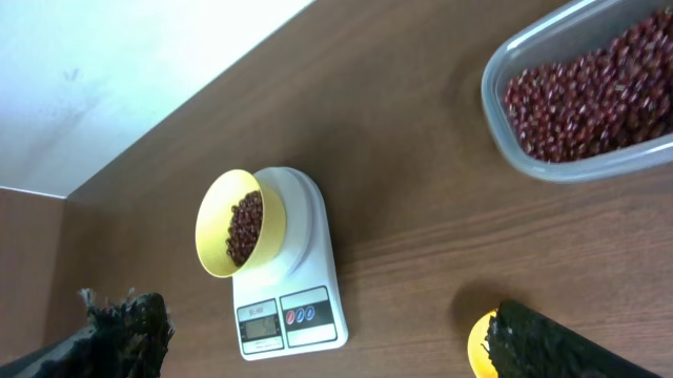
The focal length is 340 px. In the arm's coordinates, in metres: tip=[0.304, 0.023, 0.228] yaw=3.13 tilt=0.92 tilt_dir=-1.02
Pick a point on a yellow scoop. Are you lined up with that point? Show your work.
Yellow scoop: pixel (477, 355)
Where the gripper would land if lowered straight down: (500, 304)
Offset right in the picture ≈ -0.019 m
Offset up in the picture ≈ -0.038 m
Picture right, in the arm's axes = (cos(yaw), sin(yaw)) = (cos(3.13), sin(3.13)) = (-1.000, 0.012)
Picture up, in the arm's axes = (-sin(yaw), cos(yaw)) = (-0.012, -1.000)
Move = offset right × picture right + offset up × picture up = -0.019 × (-1.000, 0.012) + (-0.038) × (-0.012, -1.000) = (0.019, 0.038) m
Goal = tip + move = (0.304, 0.023) + (0.019, 0.038) = (0.323, 0.061) m
Length of the move = √(0.019² + 0.038²) = 0.042 m
Lined up (within 0.02 m)? 0.042 ≥ 0.02, so no
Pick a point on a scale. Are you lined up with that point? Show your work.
Scale: pixel (288, 311)
Where the gripper would land if lowered straight down: (500, 304)
Offset right in the picture ≈ -0.215 m
Offset up in the picture ≈ -0.010 m
Picture right, in the arm's axes = (cos(yaw), sin(yaw)) = (cos(3.13), sin(3.13)) = (-1.000, 0.012)
Picture up, in the arm's axes = (-sin(yaw), cos(yaw)) = (-0.012, -1.000)
Move = offset right × picture right + offset up × picture up = -0.215 × (-1.000, 0.012) + (-0.010) × (-0.012, -1.000) = (0.215, 0.007) m
Goal = tip + move = (0.304, 0.023) + (0.215, 0.007) = (0.519, 0.030) m
Length of the move = √(0.215² + 0.007²) = 0.215 m
Lined up (within 0.02 m)? 0.215 ≥ 0.02, so no
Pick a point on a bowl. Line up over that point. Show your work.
Bowl: pixel (237, 183)
Where the gripper would land if lowered straight down: (500, 304)
Offset right in the picture ≈ -0.260 m
Offset up in the picture ≈ 0.134 m
Picture right, in the arm's axes = (cos(yaw), sin(yaw)) = (cos(3.13), sin(3.13)) = (-1.000, 0.012)
Picture up, in the arm's axes = (-sin(yaw), cos(yaw)) = (-0.012, -1.000)
Move = offset right × picture right + offset up × picture up = -0.260 × (-1.000, 0.012) + 0.134 × (-0.012, -1.000) = (0.258, -0.137) m
Goal = tip + move = (0.304, 0.023) + (0.258, -0.137) = (0.562, -0.114) m
Length of the move = √(0.258² + (-0.137)²) = 0.292 m
Lined up before the move (within 0.02 m)? 0.292 ≥ 0.02, so no
